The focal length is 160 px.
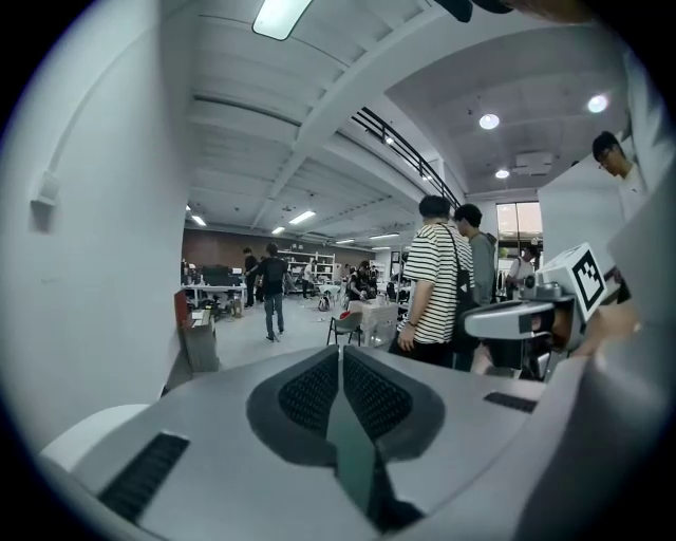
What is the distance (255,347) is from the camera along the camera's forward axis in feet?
8.363

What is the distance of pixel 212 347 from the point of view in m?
1.581

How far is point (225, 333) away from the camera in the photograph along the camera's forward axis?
108.25 inches

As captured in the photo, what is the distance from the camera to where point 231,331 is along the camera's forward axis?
2908 millimetres

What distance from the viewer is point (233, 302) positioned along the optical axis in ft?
12.048

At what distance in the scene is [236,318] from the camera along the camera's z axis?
3586 mm

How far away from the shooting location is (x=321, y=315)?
4832mm

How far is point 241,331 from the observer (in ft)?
9.861
